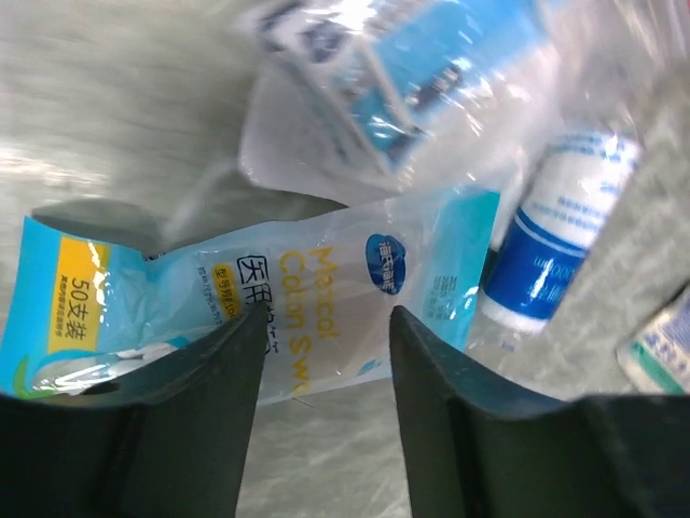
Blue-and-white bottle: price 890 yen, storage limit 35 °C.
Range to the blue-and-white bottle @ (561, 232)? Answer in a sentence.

Looking through the camera, the blue-and-white bottle @ (561, 232) is about 15.2 centimetres away.

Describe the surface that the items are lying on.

The items are lying on a grey, slightly shiny surface.

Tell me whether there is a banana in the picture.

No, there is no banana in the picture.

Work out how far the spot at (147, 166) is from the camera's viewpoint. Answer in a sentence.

The z-distance from the camera to the spot at (147, 166) is 12.7 centimetres.

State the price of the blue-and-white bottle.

The blue-and-white bottle costs 890 yen.

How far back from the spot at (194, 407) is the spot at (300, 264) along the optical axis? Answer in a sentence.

The additional distance from the camera to the spot at (300, 264), beyond the spot at (194, 407), is 6.2 centimetres.

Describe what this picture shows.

Two dark gripper fingers are positioned over a light-blue and white printed packet, with a blue-and-white bottle and clear plastic packaging lying nearby on a grey surface.

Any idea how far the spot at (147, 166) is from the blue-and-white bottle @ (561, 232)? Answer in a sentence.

The spot at (147, 166) and the blue-and-white bottle @ (561, 232) sit about 14.2 centimetres from each other.

